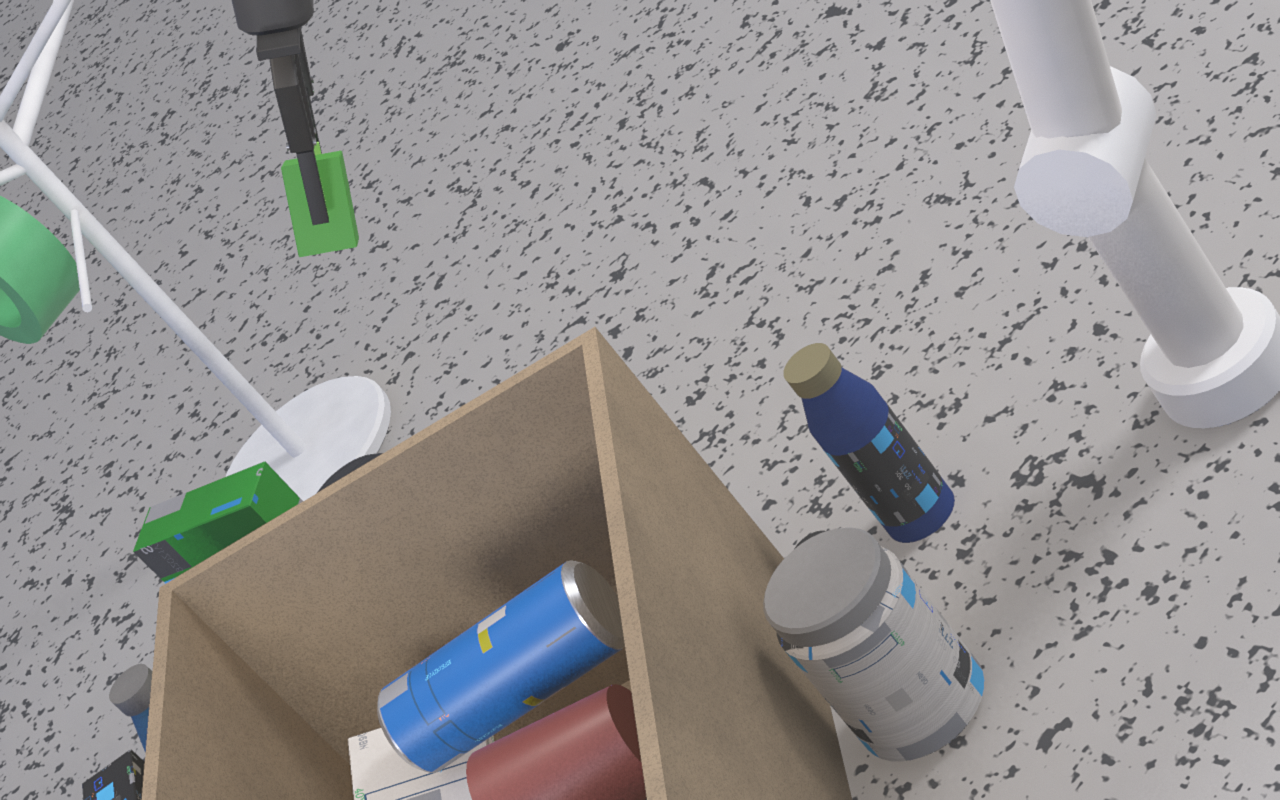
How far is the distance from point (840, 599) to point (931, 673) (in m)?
0.07

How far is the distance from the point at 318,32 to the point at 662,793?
5.067 ft

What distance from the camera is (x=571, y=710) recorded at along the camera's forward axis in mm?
1277

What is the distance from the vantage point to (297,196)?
1.56 metres

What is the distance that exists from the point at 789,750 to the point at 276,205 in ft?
3.69

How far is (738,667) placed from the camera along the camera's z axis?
133.1 cm

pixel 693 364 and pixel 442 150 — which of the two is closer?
pixel 693 364

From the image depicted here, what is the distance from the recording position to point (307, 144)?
1506 mm

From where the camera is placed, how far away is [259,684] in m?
1.53

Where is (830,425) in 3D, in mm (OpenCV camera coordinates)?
(106, 14, 1459)

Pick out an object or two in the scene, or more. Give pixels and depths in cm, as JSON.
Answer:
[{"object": "block", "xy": [335, 204], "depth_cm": 156.4}, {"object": "can", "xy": [502, 667], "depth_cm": 133.8}]

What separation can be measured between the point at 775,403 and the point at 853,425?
0.23 meters

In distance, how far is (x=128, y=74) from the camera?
9.067 ft

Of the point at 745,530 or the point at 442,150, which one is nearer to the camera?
the point at 745,530

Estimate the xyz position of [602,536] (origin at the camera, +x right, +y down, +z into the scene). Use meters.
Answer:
(-0.021, 0.078, 1.502)

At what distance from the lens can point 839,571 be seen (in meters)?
1.34

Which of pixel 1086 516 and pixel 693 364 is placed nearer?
pixel 1086 516

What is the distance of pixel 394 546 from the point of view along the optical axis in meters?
1.49
